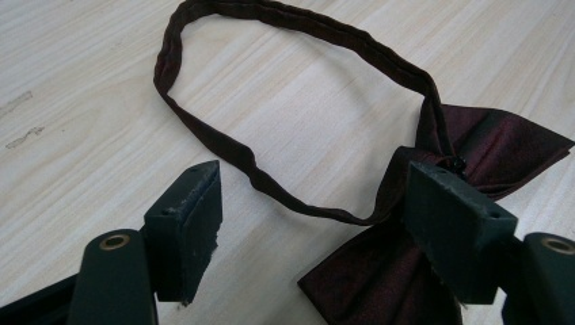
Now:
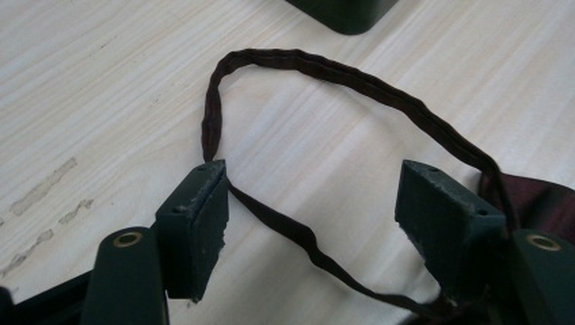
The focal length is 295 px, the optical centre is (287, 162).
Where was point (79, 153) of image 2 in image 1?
[36, 87]
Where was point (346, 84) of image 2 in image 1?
[302, 30]
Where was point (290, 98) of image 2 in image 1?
[249, 41]
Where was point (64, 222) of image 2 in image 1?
[11, 147]
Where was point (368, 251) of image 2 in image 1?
[317, 172]
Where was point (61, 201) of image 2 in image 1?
[11, 128]
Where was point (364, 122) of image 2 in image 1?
[318, 62]
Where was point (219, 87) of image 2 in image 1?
[181, 33]
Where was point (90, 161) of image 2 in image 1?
[46, 94]
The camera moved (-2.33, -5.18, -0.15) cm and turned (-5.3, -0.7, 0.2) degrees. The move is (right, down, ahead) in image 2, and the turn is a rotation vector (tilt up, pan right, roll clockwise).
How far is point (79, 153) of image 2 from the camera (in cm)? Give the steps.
Same point in image 1: (36, 87)
Lens distortion: small
Corrected for the turn = (36, 87) rotated by (5.3, 0.7, -0.2) degrees = (35, 59)
Shift in y = 59 - 153 = -94 px
Pixels from centre = 59 - 162 = -103 px
Depth = (focal length * move down - pixels from centre * move ahead) / shift = (295 * (-5.18) - (-103) * (-0.15)) / (-94) = (-1528.1 - 15.45) / (-94) = -1543.55 / (-94) = 16.4 cm
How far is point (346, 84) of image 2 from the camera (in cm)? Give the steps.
Same point in image 1: (302, 30)
Lens distortion: small
Corrected for the turn = (302, 30) rotated by (5.3, 0.7, -0.2) degrees = (306, -4)
Shift in y = -4 - 84 = -88 px
Pixels from centre = -4 - 162 = -166 px
Depth = (focal length * move down - pixels from centre * move ahead) / shift = (295 * (-5.18) - (-166) * (-0.15)) / (-88) = (-1528.1 - 24.9) / (-88) = -1553 / (-88) = 17.6 cm
